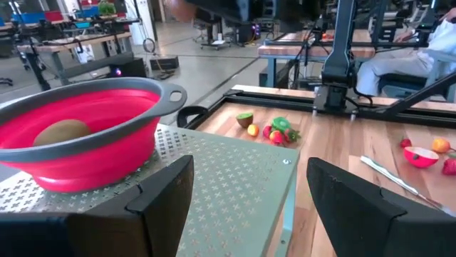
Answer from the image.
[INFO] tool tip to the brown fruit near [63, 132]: 267mm
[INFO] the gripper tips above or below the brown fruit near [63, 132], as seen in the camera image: below
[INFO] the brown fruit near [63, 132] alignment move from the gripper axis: 210mm to the left, 41mm down
